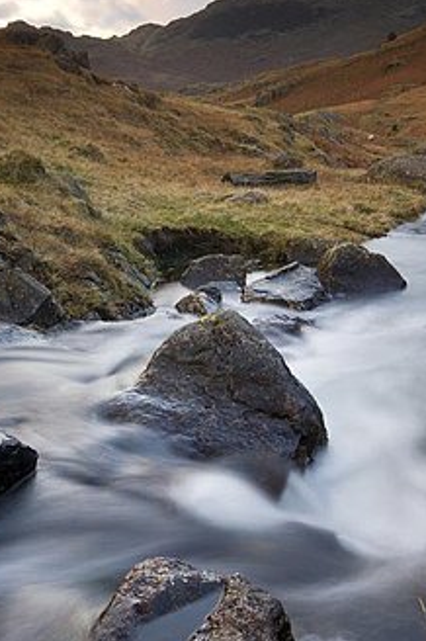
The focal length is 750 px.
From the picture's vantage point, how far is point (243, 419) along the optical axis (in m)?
9.00

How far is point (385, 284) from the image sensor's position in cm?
1798

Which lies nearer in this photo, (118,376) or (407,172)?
(118,376)

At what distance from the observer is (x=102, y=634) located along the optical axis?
16.0 feet

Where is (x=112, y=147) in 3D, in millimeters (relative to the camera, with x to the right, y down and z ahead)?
(-5018, -8603, 37381)

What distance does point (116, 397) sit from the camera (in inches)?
390

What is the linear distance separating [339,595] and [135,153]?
33.5 meters

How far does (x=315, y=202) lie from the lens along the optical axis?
2833 cm

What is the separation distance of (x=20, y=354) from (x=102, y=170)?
20.1 metres

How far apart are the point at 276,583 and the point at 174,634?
189 cm

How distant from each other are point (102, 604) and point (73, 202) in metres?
15.0

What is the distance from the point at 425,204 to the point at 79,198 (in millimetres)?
16956

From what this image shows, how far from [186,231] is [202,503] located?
14.6m

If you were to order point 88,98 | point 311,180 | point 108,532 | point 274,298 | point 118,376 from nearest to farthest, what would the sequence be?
point 108,532
point 118,376
point 274,298
point 311,180
point 88,98

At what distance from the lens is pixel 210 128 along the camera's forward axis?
1898 inches

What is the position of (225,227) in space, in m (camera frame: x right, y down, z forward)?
(0.36, -2.72, 22.16)

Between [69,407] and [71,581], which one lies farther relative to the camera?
[69,407]

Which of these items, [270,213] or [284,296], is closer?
[284,296]

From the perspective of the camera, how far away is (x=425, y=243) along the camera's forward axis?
80.0 feet

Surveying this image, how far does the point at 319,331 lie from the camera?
14.9 metres

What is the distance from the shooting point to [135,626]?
485cm

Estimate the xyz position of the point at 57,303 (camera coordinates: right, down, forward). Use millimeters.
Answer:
(-2884, -310, 13874)

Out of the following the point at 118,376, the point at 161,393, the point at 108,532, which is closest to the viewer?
the point at 108,532
